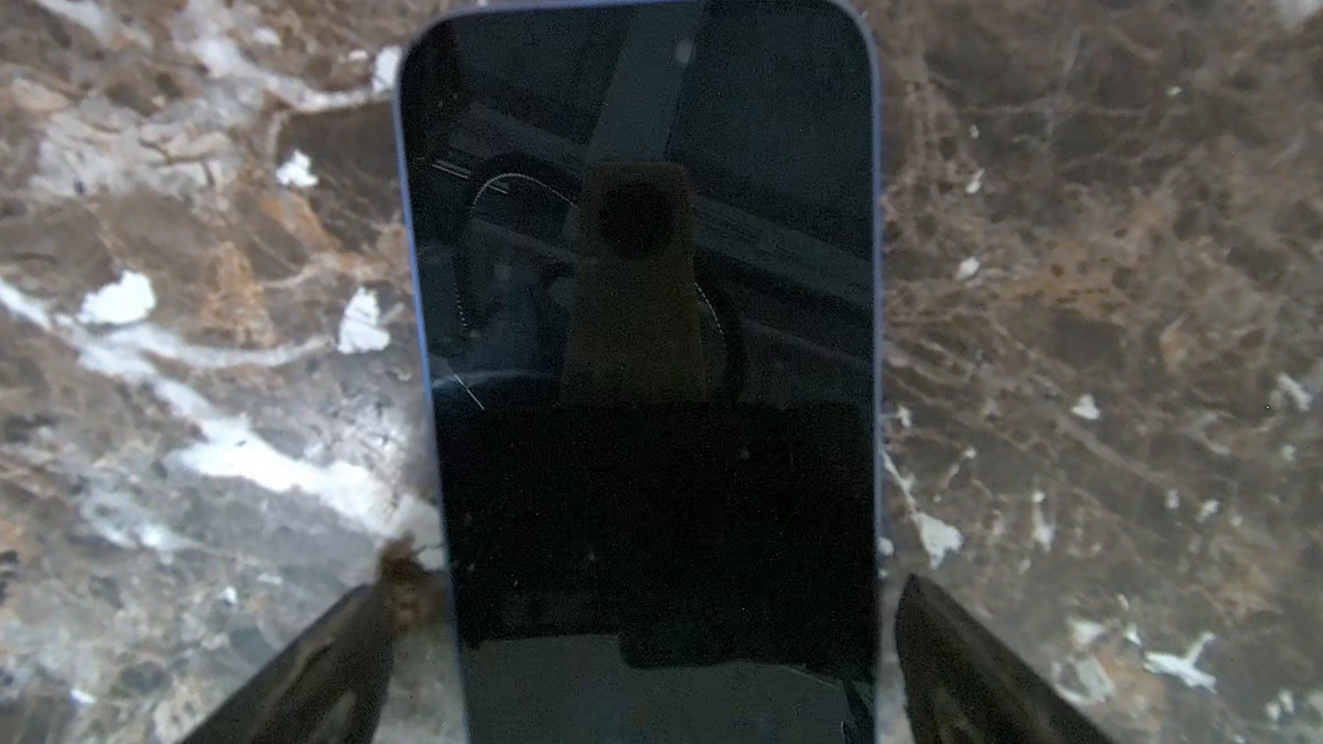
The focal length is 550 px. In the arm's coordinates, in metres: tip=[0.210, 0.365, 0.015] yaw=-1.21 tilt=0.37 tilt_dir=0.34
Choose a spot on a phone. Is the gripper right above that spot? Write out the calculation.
Phone: at (643, 320)
Going straight down, the gripper lands at: (638, 600)
Gap right in the picture ≈ 0.001 m
Gap up in the picture ≈ 0.047 m
Picture right, in the arm's axes = (cos(yaw), sin(yaw)) = (cos(-1.21), sin(-1.21)) = (0.353, -0.936)
Picture up, in the arm's axes = (-sin(yaw), cos(yaw)) = (0.936, 0.353)
Move = gap right × picture right + gap up × picture up = 0.001 × (0.353, -0.936) + 0.047 × (0.936, 0.353) = (0.044, 0.016) m
New position = tip + move = (0.210, 0.365) + (0.044, 0.016) = (0.254, 0.381) m
Distance to move = √(0.044² + 0.016²) = 0.047 m
Lined up (within 0.02 m)? 0.047 ≥ 0.02, so no
